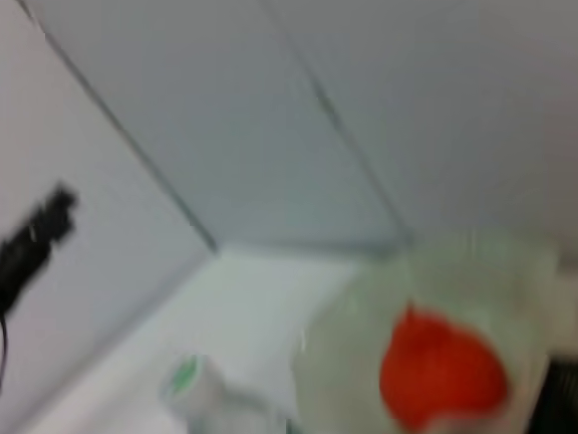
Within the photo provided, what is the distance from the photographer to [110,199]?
831mm

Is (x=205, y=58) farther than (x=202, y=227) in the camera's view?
No

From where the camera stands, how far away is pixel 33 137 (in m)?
0.762

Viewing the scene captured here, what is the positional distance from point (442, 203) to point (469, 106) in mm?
112

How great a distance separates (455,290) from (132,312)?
505mm

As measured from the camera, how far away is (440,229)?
0.558m

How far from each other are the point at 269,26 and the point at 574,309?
32.2cm

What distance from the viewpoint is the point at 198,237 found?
90.9 centimetres

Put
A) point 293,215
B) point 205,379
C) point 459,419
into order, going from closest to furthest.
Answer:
point 205,379, point 459,419, point 293,215

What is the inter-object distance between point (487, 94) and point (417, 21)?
0.232 feet

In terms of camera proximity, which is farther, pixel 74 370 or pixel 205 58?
pixel 74 370

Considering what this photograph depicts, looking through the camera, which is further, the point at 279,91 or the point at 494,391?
the point at 279,91

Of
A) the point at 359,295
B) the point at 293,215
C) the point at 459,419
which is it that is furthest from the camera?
the point at 293,215

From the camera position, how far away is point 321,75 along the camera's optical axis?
51.5cm

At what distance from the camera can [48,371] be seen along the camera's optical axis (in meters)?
0.805

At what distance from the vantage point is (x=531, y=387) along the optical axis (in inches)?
15.19

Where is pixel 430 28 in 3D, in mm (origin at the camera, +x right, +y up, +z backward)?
(97, 129, -417)

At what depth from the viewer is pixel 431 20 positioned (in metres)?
0.412

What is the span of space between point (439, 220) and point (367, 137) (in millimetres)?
101

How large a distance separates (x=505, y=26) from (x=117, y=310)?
0.652 m

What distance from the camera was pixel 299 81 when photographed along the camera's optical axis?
1.772 ft

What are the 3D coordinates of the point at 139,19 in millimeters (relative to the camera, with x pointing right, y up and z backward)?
(-152, 202, -624)

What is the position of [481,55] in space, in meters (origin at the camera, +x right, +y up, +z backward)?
(0.129, 0.108, -0.408)
